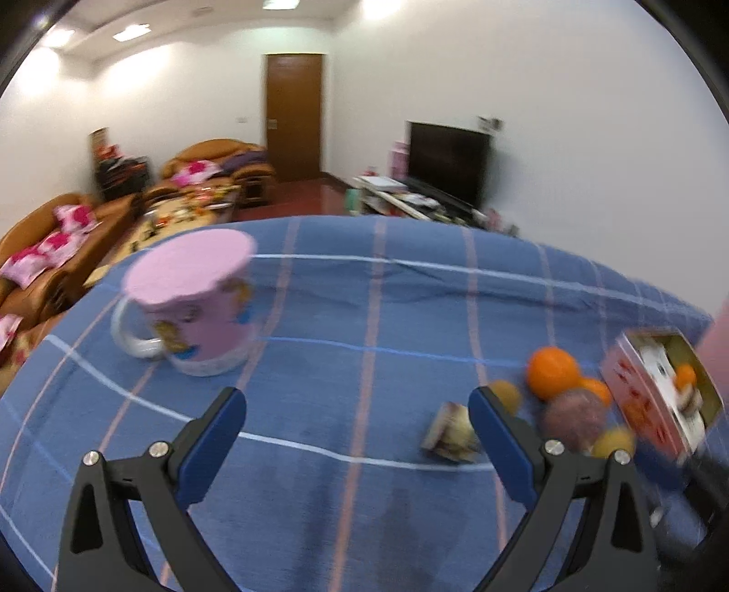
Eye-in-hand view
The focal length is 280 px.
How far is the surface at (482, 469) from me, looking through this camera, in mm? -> It's roughly 139 mm from the lens.
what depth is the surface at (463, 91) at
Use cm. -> Looks like 128.3 cm.
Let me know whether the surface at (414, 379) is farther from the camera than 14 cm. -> Yes
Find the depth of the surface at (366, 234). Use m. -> The surface at (366, 234) sits about 0.265 m away.
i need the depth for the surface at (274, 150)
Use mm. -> Roughly 3418 mm from the viewpoint.
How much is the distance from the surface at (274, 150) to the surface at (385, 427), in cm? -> Straight line: 420.4 cm.
